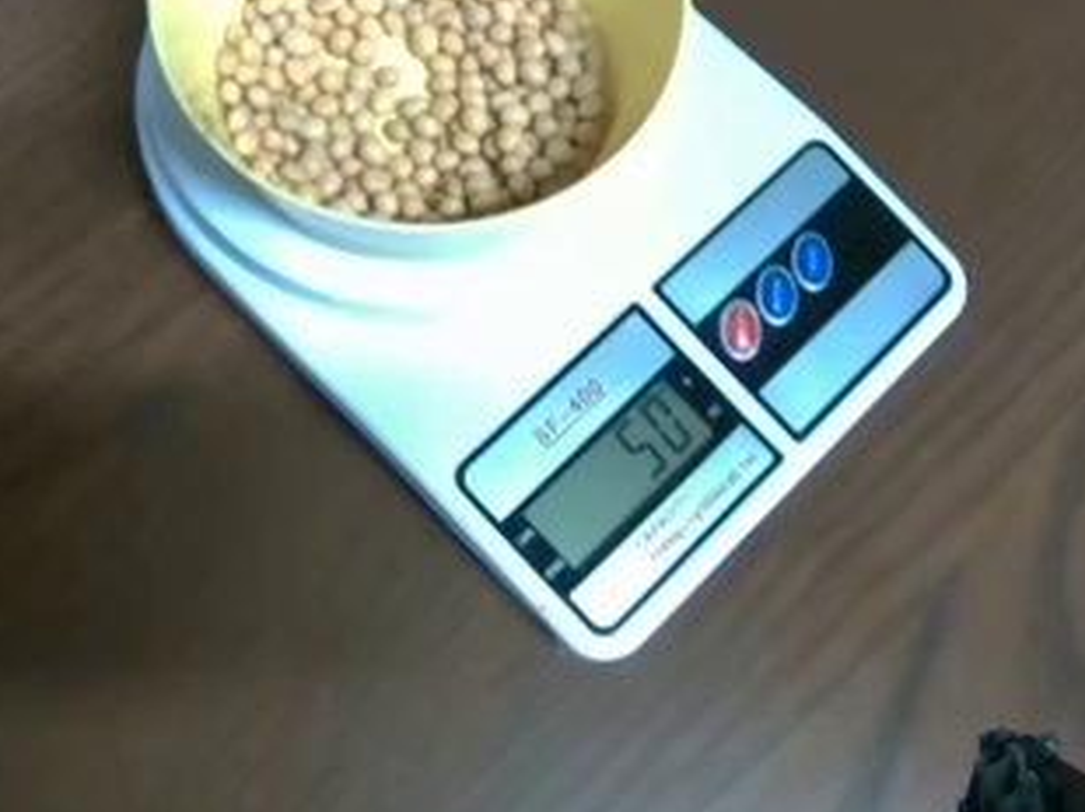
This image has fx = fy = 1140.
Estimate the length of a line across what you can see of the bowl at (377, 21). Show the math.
Actual span ≈ 12.0 cm
Edge pixels: (152, 21), (684, 21)
Span in the image = 684 − 152 = 532 px
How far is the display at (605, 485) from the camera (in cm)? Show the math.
Actual span ≈ 5.0 cm
Edge pixels: (549, 540), (688, 407)
Span in the image = √((688 − 549)² + (540 − 407)²) = 192 px
Distance = focal length × actual span ÷ span in the image = 1140 × 5.0 ÷ 192 = 29.7 cm
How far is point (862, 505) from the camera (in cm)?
30.3
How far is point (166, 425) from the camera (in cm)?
30.0
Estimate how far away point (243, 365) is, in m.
0.307
